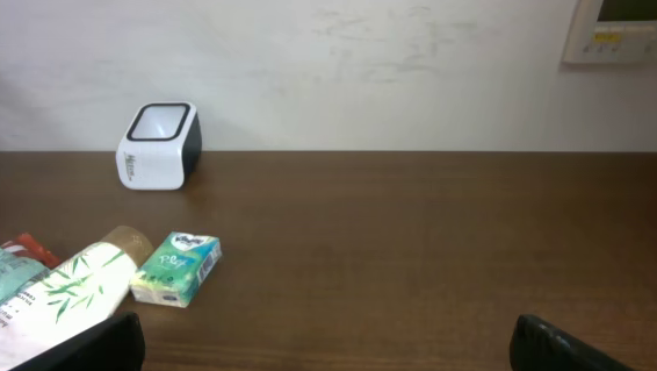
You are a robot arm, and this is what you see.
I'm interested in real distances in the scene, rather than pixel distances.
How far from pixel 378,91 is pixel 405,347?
40.0 cm or so.
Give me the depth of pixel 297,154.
Pixel 297,154 sits about 62.0 cm away.
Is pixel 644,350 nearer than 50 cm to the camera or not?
yes
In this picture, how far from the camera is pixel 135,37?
I'd say 55.9 cm.
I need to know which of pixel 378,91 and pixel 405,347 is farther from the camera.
The more distant is pixel 378,91.
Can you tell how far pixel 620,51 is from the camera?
Depth: 53.5 cm.
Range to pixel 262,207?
47.2 cm or so.
